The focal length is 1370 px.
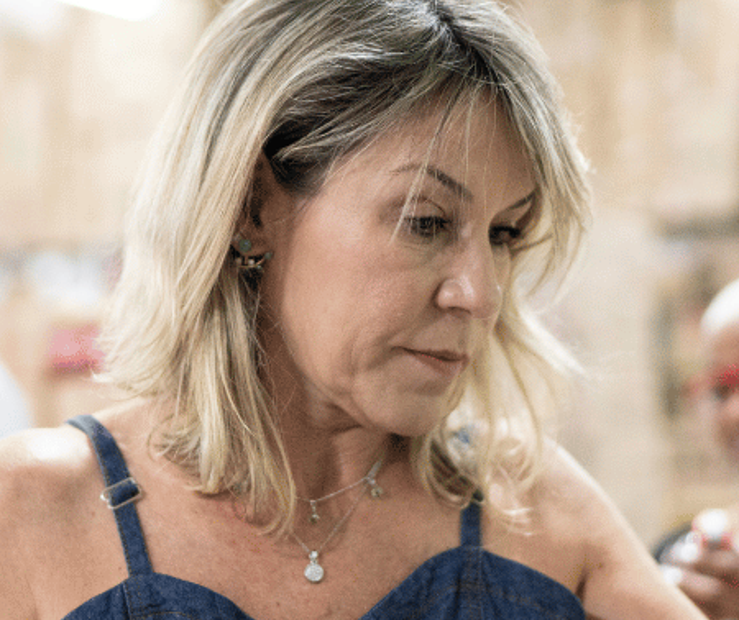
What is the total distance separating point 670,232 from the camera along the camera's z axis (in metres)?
5.14

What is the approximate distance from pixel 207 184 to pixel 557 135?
0.37 meters

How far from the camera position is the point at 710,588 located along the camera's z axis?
7.13 feet

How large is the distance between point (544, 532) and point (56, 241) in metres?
4.21

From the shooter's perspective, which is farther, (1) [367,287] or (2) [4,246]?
(2) [4,246]

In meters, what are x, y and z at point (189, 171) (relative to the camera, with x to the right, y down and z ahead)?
(-0.18, -0.14, 1.39)

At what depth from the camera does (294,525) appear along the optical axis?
1.40 meters

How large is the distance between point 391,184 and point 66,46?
432cm

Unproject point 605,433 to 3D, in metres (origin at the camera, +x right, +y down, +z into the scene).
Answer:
(0.82, 0.43, 4.85)

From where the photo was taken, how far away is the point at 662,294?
499 cm

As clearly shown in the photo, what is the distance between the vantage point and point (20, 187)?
17.7ft

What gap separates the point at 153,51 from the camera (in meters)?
5.28

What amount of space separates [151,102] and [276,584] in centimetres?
413

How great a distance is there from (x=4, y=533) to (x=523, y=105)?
654mm

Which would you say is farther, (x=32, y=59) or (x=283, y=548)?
(x=32, y=59)

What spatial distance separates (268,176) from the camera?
1.39 m

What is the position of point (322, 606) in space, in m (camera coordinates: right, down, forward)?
(-0.05, 0.29, 1.35)

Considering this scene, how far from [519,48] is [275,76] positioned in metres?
0.26

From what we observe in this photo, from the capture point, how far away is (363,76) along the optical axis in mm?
1338

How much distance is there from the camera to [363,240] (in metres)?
1.31

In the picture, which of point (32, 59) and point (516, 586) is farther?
point (32, 59)
